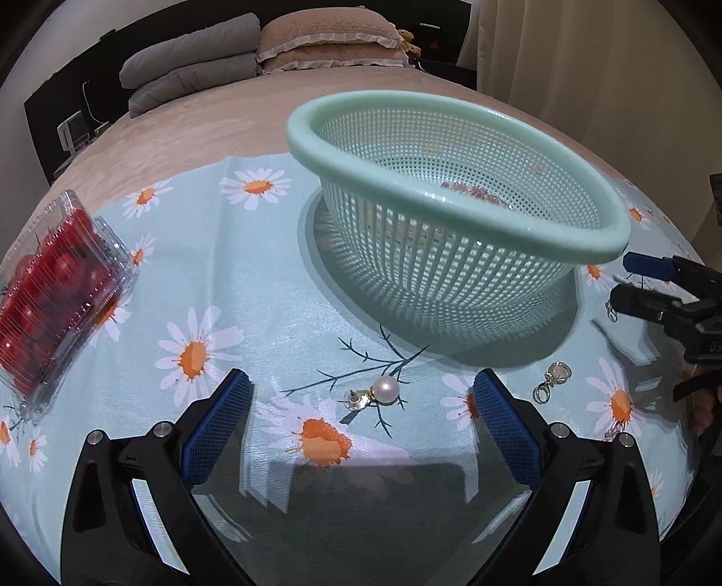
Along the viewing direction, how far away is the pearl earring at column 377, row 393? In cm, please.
approximately 11.7 cm
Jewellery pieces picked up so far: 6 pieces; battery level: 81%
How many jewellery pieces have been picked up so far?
6 pieces
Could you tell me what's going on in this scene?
A gripper is reaching over a table with a light blue daisy-print cloth, where a few small pieces of jewellery lie near a mint green plastic basket. A clear plastic container of red fruit sits to the left, and another gripper comes in from the right. Behind the table there is a bed with pillows and a pale curtain.
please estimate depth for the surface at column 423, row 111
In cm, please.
approximately 20.1 cm
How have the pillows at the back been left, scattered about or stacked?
Stacked in piles
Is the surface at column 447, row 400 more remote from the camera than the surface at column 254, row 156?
no
